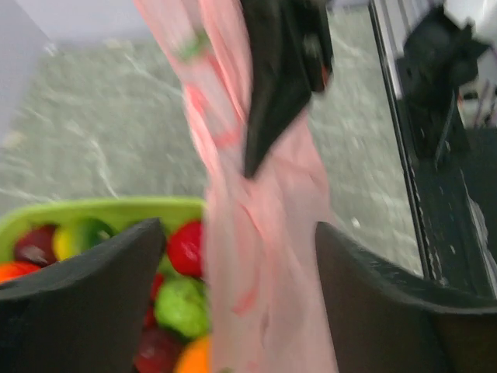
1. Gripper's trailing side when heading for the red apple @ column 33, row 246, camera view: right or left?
right
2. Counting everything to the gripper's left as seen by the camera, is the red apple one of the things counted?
yes
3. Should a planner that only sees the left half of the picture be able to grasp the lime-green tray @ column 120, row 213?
yes
